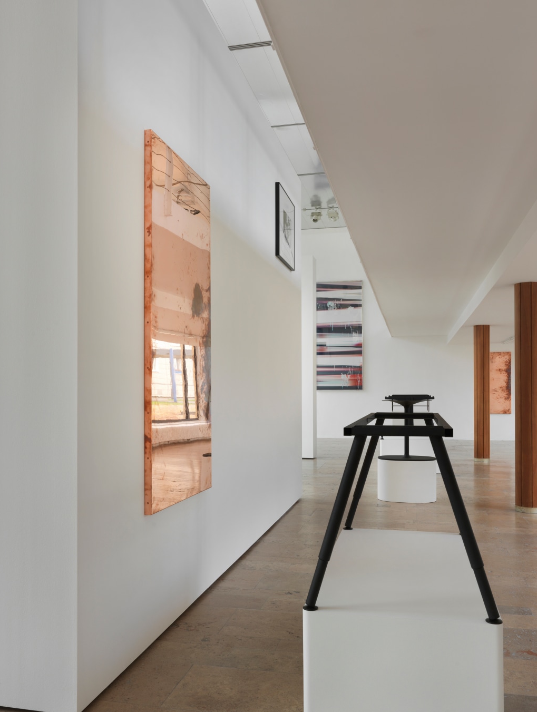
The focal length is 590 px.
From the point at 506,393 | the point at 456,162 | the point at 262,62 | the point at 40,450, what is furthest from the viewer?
the point at 506,393

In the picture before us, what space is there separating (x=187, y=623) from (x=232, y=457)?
1349 millimetres

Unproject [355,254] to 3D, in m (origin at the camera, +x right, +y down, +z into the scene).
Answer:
(2.33, -2.69, 15.77)

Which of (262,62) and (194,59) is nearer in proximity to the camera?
(194,59)

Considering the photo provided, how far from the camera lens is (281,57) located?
254 cm

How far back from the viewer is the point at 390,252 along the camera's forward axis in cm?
611

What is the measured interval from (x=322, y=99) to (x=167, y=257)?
1.11 meters

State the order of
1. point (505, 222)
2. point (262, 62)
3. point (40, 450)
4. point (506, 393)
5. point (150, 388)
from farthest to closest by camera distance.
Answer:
point (506, 393) > point (262, 62) > point (505, 222) > point (150, 388) > point (40, 450)

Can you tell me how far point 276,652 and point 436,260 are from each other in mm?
4713

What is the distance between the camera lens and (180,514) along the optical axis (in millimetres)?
3328

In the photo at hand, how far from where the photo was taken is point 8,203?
2.42m

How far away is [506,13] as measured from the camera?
223 cm

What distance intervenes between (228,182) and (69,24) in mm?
2075

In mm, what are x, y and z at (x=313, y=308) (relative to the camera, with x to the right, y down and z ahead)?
(878, -921, 11542)

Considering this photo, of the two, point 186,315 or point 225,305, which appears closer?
point 186,315

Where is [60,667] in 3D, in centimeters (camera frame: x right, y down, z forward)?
(-81, 122, 226)

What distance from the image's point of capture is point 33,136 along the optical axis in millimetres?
2407

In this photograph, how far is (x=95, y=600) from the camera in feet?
7.86

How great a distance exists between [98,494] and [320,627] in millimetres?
1065

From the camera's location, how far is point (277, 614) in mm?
3321

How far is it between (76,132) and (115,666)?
2.26 metres

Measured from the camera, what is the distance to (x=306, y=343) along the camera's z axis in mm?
11547
